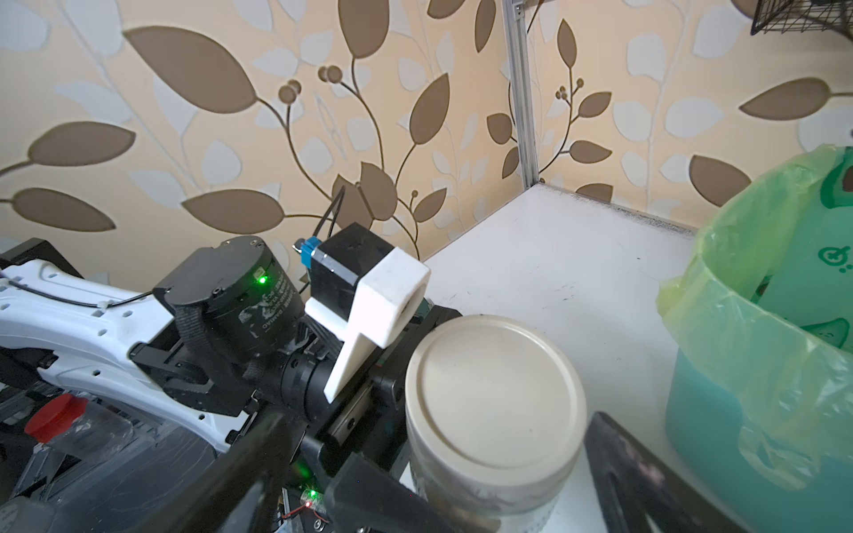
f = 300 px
To grasp the round beige lid seen at (x=496, y=402), what opening width is needed, in centimeters? A rough figure will do. Spell it out.

Eight centimetres.

distance from camera to the round beige lid seen at (x=496, y=402), in centimeters? A rough figure will do. Spell it out.

Thirteen centimetres.

What's the distance to the jar seen at (x=84, y=426) from the camera position, in centimeters? A rough figure will do. Spell it out.

Fifty-seven centimetres.

